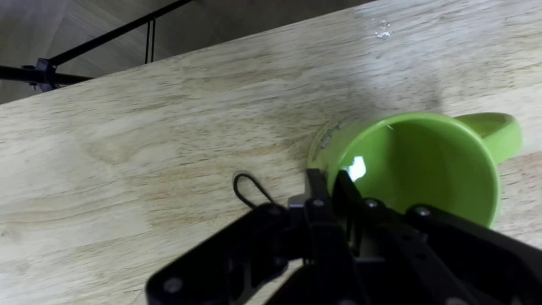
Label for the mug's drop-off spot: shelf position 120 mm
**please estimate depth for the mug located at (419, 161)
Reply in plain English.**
From where the picture was taken, the mug located at (419, 161) is about 21.5 centimeters away.

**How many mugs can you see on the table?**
There is one mug on the table.

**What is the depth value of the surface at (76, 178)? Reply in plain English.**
The distance between the lens and the surface at (76, 178) is 27.4 centimeters.

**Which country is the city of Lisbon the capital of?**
Portugal

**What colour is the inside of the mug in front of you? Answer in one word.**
Green

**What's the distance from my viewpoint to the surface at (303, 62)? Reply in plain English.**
Seen from the camera, the surface at (303, 62) lies at a depth of 24.1 centimeters.

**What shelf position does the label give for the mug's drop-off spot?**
The label gives a shelf position of 120 mm.

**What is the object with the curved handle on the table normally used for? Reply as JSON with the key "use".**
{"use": "holding drinks"}

